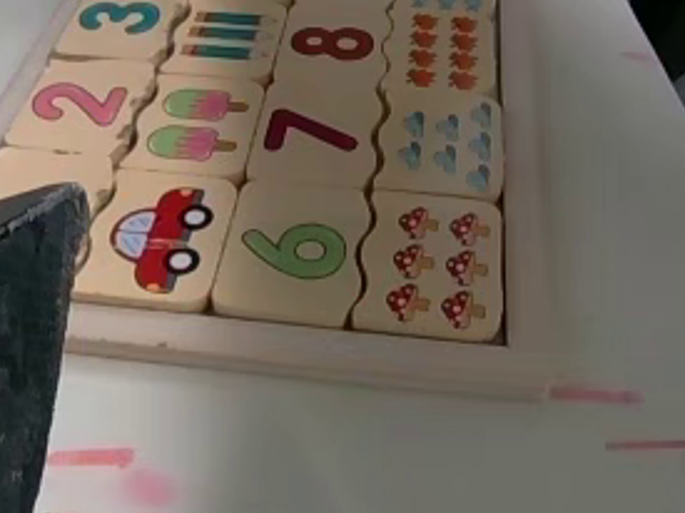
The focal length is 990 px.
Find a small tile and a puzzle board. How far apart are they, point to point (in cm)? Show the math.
Small tile: pixel (439, 138), depth ~ 22.7 cm
Puzzle board: pixel (267, 280), depth ~ 19.1 cm
Gap in the image plane ~ 4.6 cm
Depth gap = 22.7 - 19.1 = 3.6 cm
Distance = sqrt(gap in the image plane**2 + depth gap**2) = sqrt(4.6**2 + 3.6**2) = 5.8 cm
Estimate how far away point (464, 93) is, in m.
0.240
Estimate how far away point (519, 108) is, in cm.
24.0
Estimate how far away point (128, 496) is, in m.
0.159
